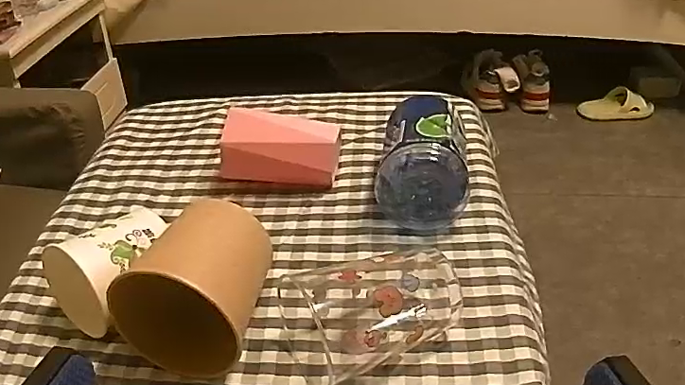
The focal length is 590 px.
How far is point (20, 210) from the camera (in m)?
0.85
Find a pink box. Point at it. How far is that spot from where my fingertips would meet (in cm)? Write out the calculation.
Where the fingertips would meet: pixel (346, 348), depth ≈ 12.9 cm
Pink box: pixel (266, 147), depth ≈ 48.3 cm
Forward = object depth - fingertip depth = 48.3 - 12.9 = 35.4 cm
Right of the fingertips ≈ -6.4 cm
Down from the fingertips ≈ -7.0 cm
Straight-line distance = √(forward² + right² + down²) = √(35.4² + (-6.4)² + (-7.0)²) = 36.6 cm
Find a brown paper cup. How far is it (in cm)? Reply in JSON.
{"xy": [177, 326], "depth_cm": 36.4}
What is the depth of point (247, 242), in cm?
36.2
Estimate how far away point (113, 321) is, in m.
0.34
